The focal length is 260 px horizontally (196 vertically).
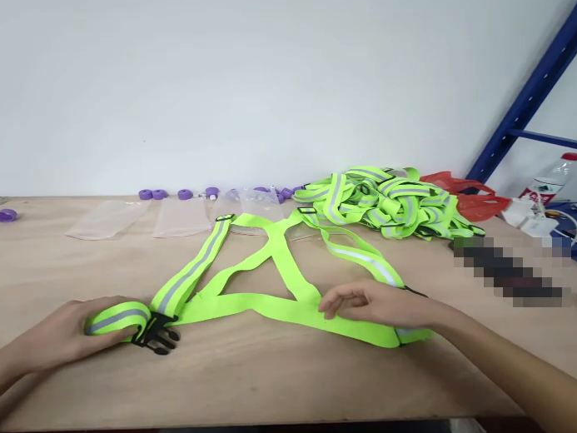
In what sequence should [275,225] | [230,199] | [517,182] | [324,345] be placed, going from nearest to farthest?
1. [324,345]
2. [275,225]
3. [230,199]
4. [517,182]

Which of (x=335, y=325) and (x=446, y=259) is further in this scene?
(x=446, y=259)

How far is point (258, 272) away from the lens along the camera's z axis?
47.5 cm

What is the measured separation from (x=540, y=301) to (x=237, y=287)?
0.498m

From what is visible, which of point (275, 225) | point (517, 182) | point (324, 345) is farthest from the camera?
point (517, 182)

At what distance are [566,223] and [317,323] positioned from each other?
2.704ft

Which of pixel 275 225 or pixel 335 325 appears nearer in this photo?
pixel 335 325

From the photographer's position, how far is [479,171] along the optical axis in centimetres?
79.8

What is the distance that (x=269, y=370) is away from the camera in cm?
33.2

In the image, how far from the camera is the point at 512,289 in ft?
1.747

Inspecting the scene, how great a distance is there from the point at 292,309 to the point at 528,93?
81.3cm

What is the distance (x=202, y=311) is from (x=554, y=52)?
0.946 m

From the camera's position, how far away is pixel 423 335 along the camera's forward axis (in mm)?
378

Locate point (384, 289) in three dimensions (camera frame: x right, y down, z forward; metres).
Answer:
(0.116, 0.120, 0.354)

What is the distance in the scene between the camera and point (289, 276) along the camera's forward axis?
45.8 centimetres

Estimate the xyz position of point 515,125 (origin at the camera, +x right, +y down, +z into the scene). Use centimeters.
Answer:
(55.4, -30.1, 68.8)

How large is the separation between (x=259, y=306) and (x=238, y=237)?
211 mm

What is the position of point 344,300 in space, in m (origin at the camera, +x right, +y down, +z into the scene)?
(0.075, 0.156, 0.395)

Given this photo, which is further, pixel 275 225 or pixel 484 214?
pixel 484 214

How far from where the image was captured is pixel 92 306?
0.310 metres

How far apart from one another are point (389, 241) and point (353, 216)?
10.0cm

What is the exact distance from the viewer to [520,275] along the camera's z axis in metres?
0.520

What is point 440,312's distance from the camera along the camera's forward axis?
32.8 centimetres
